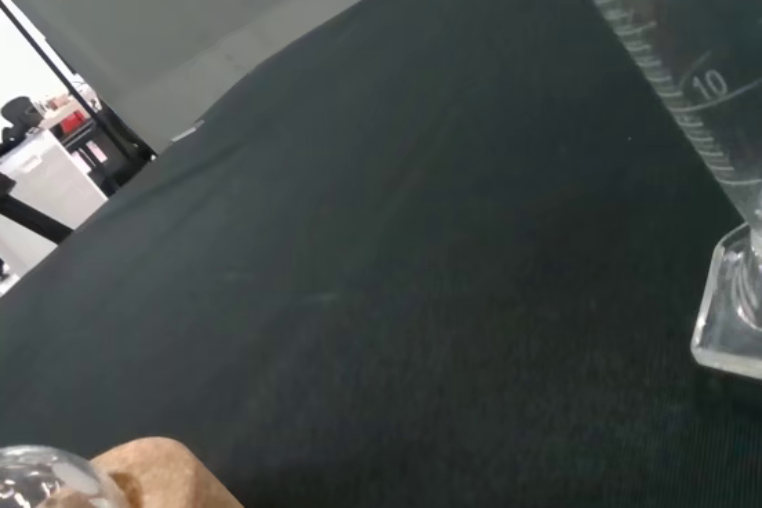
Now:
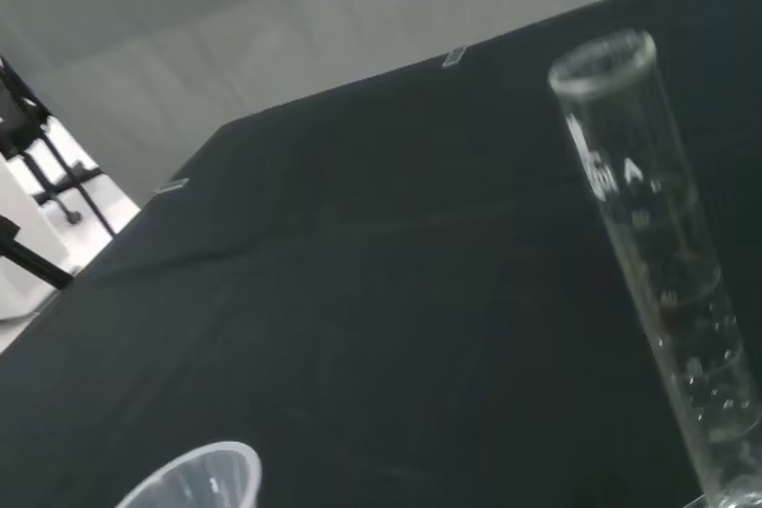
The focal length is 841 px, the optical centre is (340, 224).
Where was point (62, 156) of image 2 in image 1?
hidden
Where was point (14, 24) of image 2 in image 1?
[90, 50]
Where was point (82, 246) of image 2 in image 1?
hidden
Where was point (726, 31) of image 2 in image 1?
out of view
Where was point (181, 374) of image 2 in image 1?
[128, 278]
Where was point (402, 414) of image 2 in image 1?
[342, 242]
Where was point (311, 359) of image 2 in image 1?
[260, 223]
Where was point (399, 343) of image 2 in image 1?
[359, 176]
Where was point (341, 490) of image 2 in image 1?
[247, 340]
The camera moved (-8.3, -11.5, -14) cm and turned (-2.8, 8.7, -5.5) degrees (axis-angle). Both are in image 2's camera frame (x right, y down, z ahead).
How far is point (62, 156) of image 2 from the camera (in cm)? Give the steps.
Same point in image 1: hidden, so can't triangulate
Depth ≈ 353.8 cm
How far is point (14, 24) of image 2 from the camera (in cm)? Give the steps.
Same point in image 1: (90, 50)
Lens distortion: small
Without the rotation = (90, 50) rotated by (2.8, -8.7, 5.5) degrees = (-39, -36)
Parallax in y = -36 - 24 = -60 px
Pixels from centre = -36 - 224 = -260 px
Depth = (focal length * move down - pixels from centre * move ahead) / parallax = (841 * (-11.5) - (-260) * (-14)) / (-60) = (-9671.5 - 3640) / (-60) = -13311.5 / (-60) = 221.9 cm
